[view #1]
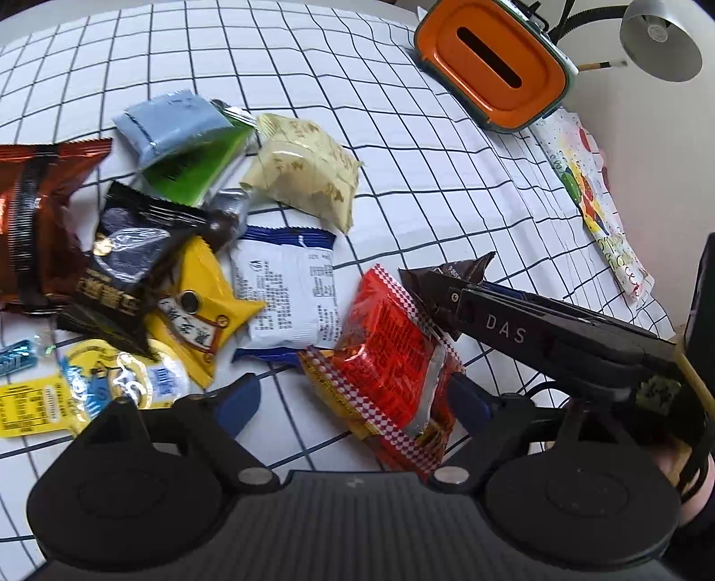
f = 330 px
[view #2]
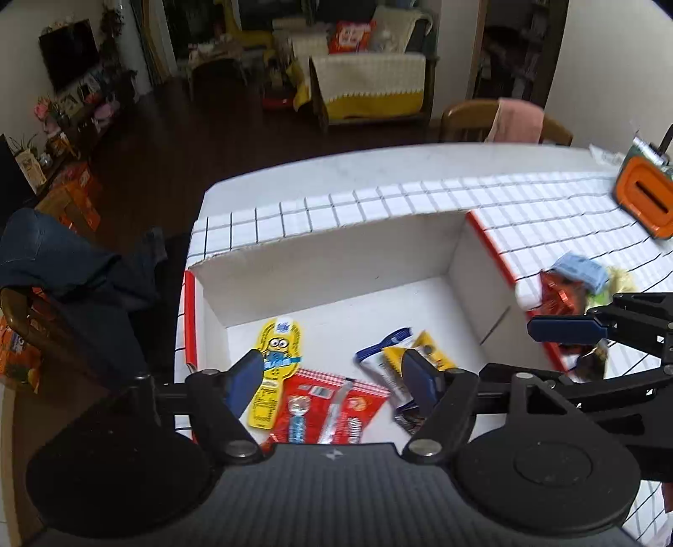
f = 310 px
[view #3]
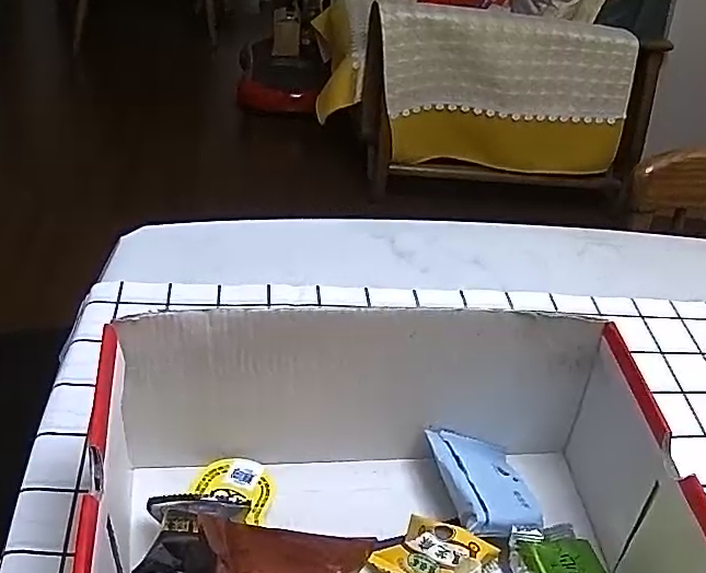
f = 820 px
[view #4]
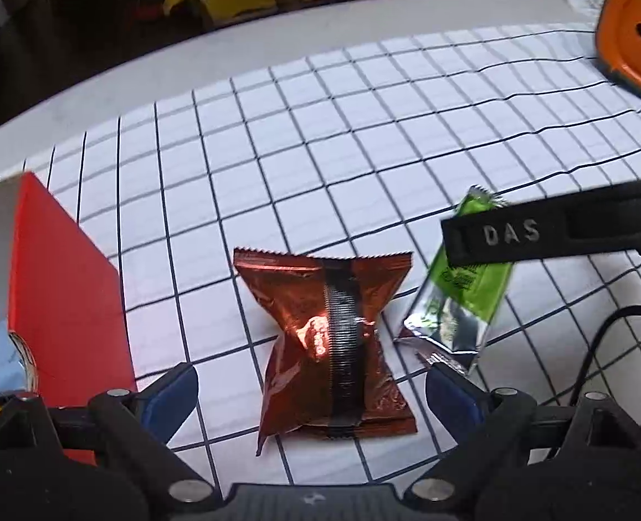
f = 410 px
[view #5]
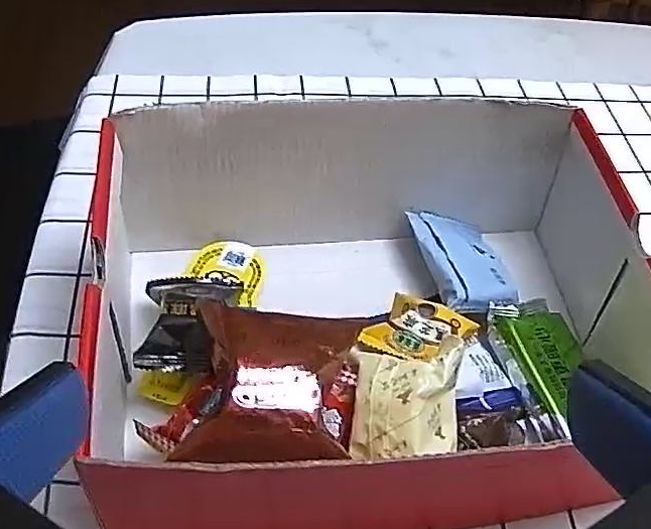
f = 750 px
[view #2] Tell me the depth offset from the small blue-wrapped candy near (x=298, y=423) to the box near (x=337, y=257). It's 5.9 cm deeper.
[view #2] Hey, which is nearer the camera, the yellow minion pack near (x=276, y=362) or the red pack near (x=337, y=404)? The red pack is closer to the camera.
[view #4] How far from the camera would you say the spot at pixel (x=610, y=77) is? Its depth is about 34.4 cm.
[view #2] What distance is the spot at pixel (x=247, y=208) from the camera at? The camera is 45.4 cm from the spot at pixel (x=247, y=208).
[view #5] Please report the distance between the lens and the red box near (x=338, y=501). About 29.7 cm from the camera.
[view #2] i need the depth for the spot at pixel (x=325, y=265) 30.1 cm, roughly.
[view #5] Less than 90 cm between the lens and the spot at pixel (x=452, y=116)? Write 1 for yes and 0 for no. 1
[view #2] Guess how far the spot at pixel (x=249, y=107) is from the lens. Somewhere near 229.6 cm.
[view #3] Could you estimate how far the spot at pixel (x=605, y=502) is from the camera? 43.2 cm.
